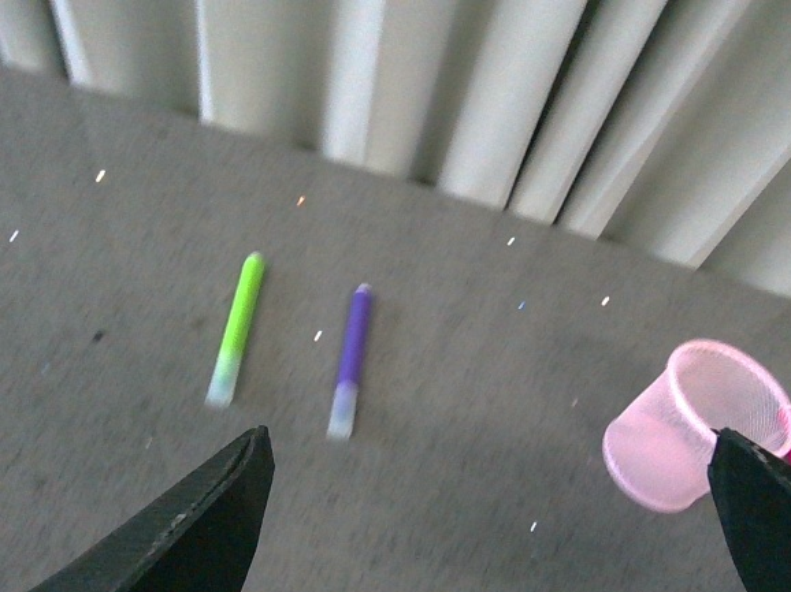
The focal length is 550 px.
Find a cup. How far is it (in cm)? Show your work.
Position in the image: (728, 382)
Edges: (640, 504), (761, 367)
Size in pixels = √((761 - 640)² + (504 - 367)²) = 183 px
Real size ≈ 12.8 cm
Depth = focal length · real size / size in pixels = 550 · 12.8 / 183 = 38.5 cm
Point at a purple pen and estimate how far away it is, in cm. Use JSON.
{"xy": [360, 306], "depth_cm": 42.9}
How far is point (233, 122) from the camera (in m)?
0.552
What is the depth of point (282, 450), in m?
0.348
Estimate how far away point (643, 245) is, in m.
0.646
